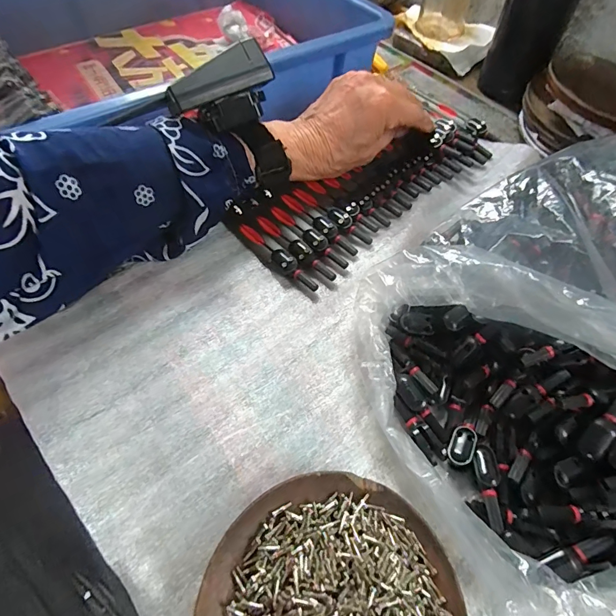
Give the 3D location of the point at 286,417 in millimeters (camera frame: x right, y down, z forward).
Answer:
(-12, 62, 237)

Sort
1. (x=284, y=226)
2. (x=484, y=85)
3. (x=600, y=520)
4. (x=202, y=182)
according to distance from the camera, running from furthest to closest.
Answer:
(x=484, y=85) > (x=284, y=226) > (x=202, y=182) > (x=600, y=520)

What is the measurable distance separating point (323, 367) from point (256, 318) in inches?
2.35

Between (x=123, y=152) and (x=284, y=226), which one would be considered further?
(x=284, y=226)

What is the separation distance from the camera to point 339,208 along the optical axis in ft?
1.033

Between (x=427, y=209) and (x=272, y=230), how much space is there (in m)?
0.130

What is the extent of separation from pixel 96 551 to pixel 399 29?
574 millimetres

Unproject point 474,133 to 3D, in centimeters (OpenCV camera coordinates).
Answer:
(16.4, -17.2, 37.9)

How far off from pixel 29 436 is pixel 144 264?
12.6 cm

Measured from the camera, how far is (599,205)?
0.232 meters

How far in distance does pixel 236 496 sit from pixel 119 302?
0.149 m

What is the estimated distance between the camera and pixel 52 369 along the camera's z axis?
0.813 feet

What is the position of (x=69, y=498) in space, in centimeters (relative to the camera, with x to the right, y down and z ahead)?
(-11.7, 9.3, 21.0)

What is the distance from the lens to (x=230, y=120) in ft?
0.846

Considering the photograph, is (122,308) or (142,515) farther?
(122,308)

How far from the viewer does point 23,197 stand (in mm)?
203

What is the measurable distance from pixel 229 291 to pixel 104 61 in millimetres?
347

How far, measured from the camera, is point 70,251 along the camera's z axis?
22.9 centimetres

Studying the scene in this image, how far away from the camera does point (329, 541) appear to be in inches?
7.50

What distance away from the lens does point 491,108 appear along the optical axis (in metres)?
0.416

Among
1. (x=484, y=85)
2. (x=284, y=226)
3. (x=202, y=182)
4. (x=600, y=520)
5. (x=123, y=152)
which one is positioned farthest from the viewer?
(x=484, y=85)

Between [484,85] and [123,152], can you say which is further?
[484,85]

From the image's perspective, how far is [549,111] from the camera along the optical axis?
374 millimetres
